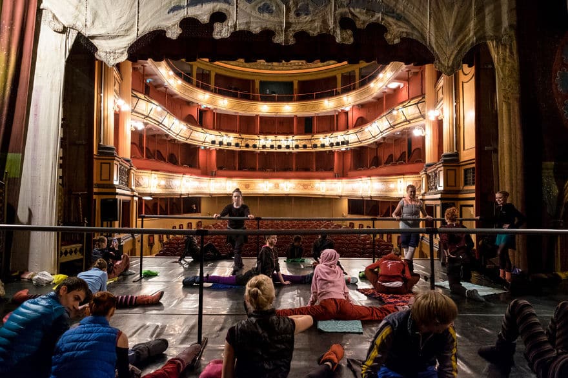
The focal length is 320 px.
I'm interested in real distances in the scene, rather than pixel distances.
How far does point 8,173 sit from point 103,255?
6.04 ft

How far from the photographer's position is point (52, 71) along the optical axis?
4906mm

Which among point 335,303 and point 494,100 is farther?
point 494,100

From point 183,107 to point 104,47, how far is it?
62.4 feet

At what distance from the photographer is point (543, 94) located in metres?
5.04

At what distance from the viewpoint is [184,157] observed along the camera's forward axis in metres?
23.8

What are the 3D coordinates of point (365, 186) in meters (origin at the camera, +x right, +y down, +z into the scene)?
(4.79, -0.13, 18.88)

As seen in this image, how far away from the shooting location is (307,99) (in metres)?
27.0

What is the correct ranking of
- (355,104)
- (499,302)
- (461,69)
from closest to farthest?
1. (499,302)
2. (461,69)
3. (355,104)

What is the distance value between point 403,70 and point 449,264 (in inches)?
587

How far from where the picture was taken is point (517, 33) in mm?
5004

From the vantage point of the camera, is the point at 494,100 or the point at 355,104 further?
the point at 355,104

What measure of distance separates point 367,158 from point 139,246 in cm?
1682

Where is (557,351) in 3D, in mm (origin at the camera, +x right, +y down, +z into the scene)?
(1834, 1087, 2156)

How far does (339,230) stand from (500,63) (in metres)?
4.34

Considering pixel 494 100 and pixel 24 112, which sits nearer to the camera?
pixel 24 112

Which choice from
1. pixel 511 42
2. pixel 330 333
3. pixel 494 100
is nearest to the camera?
pixel 330 333

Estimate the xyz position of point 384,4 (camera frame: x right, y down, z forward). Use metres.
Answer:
(1.53, -2.82, 4.91)

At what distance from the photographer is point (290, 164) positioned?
2714 centimetres

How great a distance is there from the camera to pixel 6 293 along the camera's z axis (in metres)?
4.36

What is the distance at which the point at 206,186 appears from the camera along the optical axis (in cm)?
2089

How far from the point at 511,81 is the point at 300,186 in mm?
19015

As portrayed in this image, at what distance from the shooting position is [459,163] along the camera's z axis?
28.6 feet
